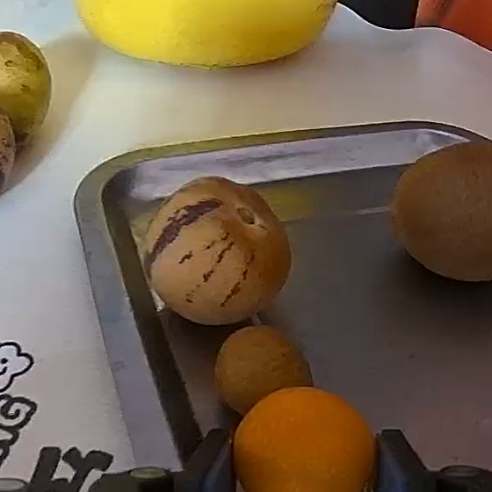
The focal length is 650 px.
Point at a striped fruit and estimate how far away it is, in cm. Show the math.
Location: (217, 258)
Edges: (170, 197), (259, 308)
Size in pixels = √((259 - 170)² + (308 - 197)²) = 142 px
Physical size ≈ 4.5 cm
Distance from the camera = focal length · physical size / size in pixels = 650 · 4.5 / 142 = 20.6 cm
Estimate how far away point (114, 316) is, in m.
0.200
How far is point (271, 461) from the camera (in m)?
0.138
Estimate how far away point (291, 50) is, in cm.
38.6
